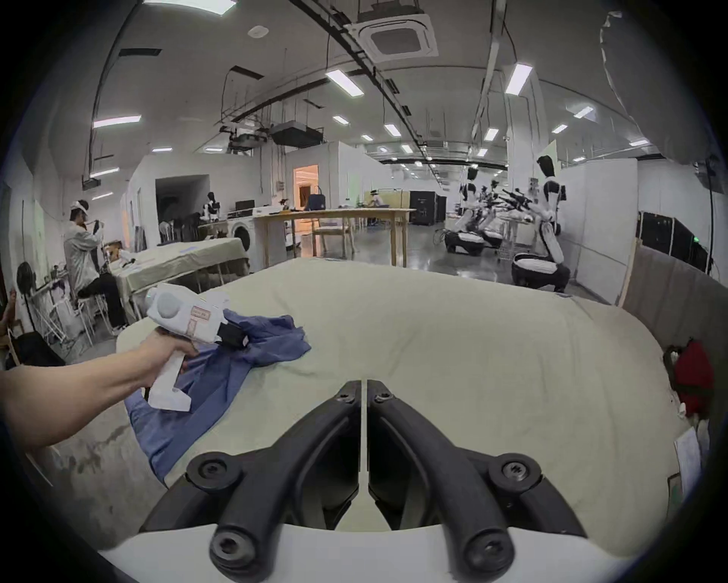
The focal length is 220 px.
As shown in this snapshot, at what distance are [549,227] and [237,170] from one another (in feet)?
27.160

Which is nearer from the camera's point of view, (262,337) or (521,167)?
(262,337)

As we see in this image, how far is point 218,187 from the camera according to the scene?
17.565 feet

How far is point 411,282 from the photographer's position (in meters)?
0.908

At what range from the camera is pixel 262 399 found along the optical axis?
331 mm

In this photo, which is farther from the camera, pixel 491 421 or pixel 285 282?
pixel 285 282

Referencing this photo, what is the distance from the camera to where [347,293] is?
0.799 meters

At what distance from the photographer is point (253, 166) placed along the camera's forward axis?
20.382 feet

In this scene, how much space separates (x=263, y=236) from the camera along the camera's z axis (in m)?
2.435

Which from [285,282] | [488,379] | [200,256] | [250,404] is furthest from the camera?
[200,256]

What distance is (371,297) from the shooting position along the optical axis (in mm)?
766

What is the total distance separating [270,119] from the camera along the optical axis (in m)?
5.265

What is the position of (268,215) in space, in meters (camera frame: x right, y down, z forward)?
(-1.087, -0.865, 2.203)

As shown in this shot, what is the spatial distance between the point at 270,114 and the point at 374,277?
7927 mm

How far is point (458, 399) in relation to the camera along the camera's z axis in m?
0.331

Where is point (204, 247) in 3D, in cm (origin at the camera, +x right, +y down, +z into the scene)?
(-133.9, -36.9, 145.8)

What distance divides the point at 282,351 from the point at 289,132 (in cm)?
705.6

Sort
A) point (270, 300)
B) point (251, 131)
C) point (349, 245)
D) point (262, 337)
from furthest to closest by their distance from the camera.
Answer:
point (251, 131)
point (349, 245)
point (270, 300)
point (262, 337)

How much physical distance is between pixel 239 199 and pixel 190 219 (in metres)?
1.844

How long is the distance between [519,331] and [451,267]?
249.6 centimetres

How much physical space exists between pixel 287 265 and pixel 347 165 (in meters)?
6.895

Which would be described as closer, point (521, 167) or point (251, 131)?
point (521, 167)

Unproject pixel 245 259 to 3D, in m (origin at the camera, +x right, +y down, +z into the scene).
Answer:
(-1.152, -0.318, 1.876)
